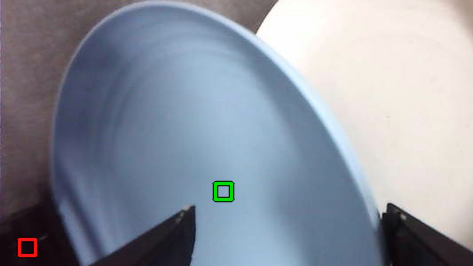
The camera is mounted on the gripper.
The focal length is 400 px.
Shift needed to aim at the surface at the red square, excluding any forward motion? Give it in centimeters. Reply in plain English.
For the TCP to aim directly at the surface at the red square, the required in-plane correction is 15 centimeters to the left and 7 centimeters down.

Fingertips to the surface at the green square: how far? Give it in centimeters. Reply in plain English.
The distance separating the surface at the green square from the fingertips is 7 centimeters.

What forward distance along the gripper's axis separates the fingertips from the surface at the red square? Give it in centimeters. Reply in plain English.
Projected onto the approach axis, the distance from the fingertips to the surface at the red square comes to 8 centimeters.

